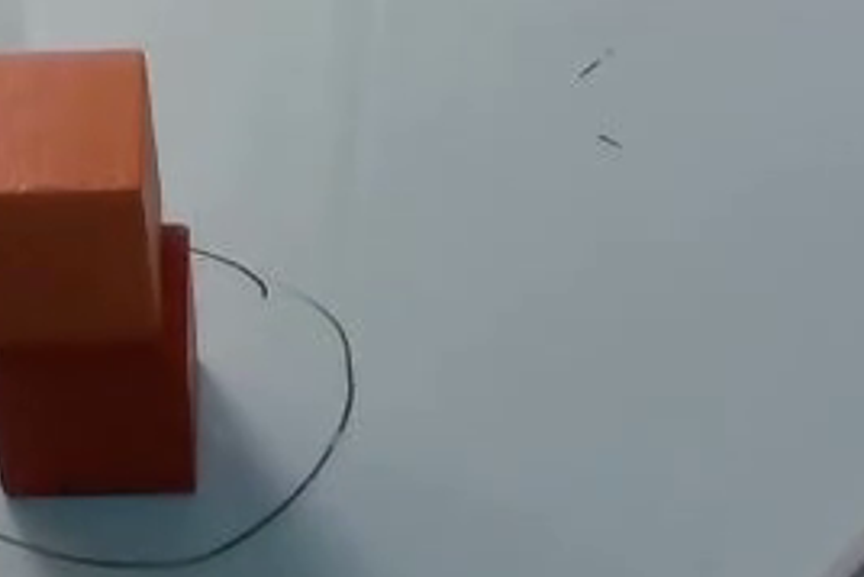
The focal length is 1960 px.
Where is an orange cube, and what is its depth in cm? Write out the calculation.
Location: (43, 188)
Edges: (37, 52), (48, 342)
Size in pixels = sqrt((48 - 37)**2 + (342 - 52)**2) = 290 px
True size ~ 6.8 cm
Distance from the camera = focal length * true size / size in pixels = 1960 * 6.8 / 290 = 46.0 cm
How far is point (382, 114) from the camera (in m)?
0.603
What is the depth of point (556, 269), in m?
0.555
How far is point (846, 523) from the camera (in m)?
0.491
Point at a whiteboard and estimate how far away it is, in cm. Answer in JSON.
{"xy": [717, 72], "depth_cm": 61.4}
